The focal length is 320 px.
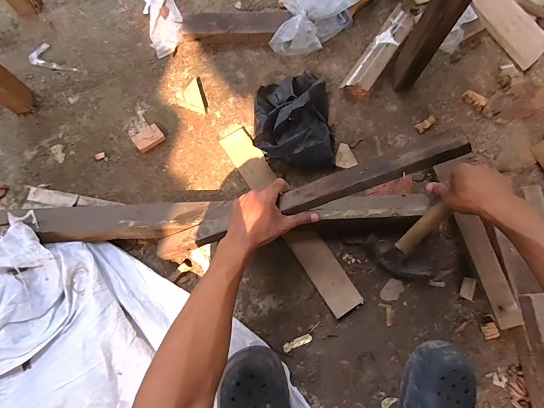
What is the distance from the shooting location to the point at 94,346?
1.647 ft

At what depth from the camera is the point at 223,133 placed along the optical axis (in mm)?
710

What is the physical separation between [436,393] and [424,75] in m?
0.669

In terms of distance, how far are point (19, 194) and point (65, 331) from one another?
0.328 meters

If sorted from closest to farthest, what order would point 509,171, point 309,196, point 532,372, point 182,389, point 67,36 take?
point 182,389 < point 309,196 < point 532,372 < point 509,171 < point 67,36

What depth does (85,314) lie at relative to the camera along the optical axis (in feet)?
1.712

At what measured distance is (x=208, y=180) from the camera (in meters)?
0.680

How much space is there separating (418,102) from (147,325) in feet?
2.375

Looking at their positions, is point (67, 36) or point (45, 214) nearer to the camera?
point (45, 214)

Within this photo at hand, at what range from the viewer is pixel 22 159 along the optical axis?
70.6 centimetres

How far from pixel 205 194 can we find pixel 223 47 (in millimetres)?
377

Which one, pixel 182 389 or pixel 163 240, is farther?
pixel 163 240

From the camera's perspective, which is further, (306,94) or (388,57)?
(388,57)

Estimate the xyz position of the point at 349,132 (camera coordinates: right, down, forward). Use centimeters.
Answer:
(17.4, -16.0, 71.1)

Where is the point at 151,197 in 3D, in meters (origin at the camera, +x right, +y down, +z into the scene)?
(-0.249, -0.014, 0.671)

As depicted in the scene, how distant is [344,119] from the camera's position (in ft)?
2.351

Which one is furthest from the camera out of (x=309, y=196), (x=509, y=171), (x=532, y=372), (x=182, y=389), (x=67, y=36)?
(x=67, y=36)

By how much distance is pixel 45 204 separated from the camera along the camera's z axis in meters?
0.662

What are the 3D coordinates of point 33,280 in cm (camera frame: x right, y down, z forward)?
(-40.5, 13.0, 55.5)

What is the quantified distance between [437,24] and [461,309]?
0.538m

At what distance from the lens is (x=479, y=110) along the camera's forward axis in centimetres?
72.5

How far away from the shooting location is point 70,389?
1.596ft

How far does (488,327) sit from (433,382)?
18.3 centimetres
